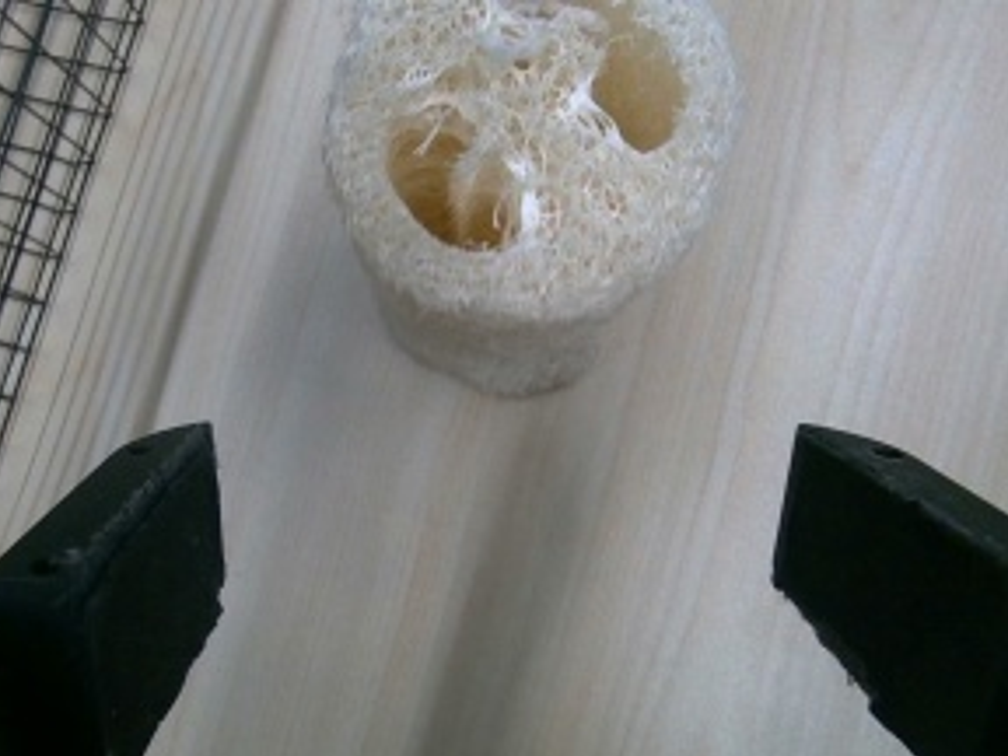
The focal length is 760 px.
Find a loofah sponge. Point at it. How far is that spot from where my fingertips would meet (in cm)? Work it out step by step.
Where the fingertips would meet: pixel (499, 470), depth: about 11.4 cm
Loofah sponge: pixel (530, 124), depth: about 11.2 cm
Ahead = object depth - fingertip depth = 11.2 - 11.4 = -0.2 cm
Right of the fingertips: about 0.5 cm
Down from the fingertips: about -5.1 cm
Distance = sqrt(ahead^2 + right^2 + down^2) = sqrt((-0.2)^2 + 0.5^2 + (-5.1)^2) = 5.1 cm
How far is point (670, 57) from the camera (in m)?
0.109
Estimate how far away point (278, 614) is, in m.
0.187
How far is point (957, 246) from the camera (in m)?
0.178
